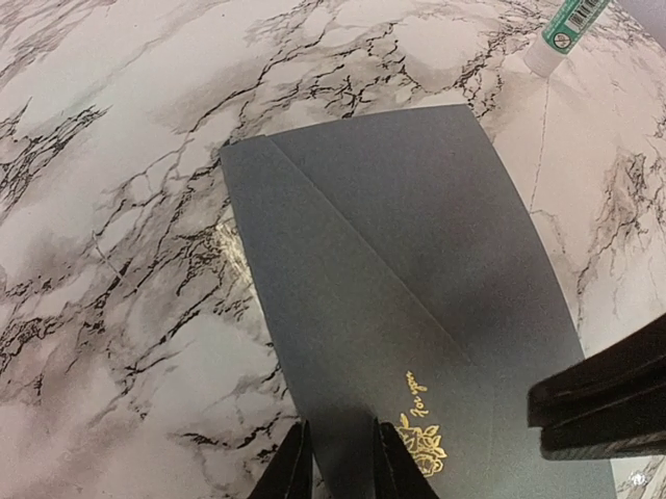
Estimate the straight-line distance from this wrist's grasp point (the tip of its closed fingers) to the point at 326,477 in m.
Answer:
0.015

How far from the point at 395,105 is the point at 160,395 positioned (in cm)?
14.1

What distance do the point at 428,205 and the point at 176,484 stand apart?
0.422 feet

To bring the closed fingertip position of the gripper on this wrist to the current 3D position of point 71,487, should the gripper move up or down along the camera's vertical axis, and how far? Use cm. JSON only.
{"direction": "down", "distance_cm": 2.6}

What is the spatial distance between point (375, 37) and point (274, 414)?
0.171 m

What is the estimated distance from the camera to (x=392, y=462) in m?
0.069

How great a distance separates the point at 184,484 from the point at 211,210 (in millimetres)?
91

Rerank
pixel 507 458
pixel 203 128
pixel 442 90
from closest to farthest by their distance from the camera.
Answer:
1. pixel 507 458
2. pixel 203 128
3. pixel 442 90

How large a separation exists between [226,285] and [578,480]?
155 mm

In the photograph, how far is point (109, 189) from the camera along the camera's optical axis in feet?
0.364

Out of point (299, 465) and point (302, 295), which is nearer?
point (299, 465)

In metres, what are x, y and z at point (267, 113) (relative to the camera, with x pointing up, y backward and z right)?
(0.056, -0.129, -0.028)

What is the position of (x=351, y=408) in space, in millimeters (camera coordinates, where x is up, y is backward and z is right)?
(-46, -100, 4)

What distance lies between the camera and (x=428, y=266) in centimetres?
11.7

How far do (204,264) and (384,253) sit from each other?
0.195 ft

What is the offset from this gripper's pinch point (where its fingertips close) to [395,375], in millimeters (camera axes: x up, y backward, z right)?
(16, -12, 17)

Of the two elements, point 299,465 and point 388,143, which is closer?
point 299,465

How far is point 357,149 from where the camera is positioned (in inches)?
5.05

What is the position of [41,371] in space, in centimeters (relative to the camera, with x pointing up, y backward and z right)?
(-4.0, -8.8, -10.4)

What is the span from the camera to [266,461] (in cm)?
9.3

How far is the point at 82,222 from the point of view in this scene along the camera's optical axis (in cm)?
10.6

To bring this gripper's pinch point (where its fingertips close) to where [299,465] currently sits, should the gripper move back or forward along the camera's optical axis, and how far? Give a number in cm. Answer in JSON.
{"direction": "back", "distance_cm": 2.2}

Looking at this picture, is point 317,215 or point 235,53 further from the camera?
point 235,53

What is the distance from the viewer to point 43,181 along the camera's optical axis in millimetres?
108

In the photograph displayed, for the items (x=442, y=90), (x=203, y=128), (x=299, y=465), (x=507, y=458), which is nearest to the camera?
(x=299, y=465)

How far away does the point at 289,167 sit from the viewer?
12.2 centimetres

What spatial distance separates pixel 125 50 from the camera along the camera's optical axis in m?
0.133
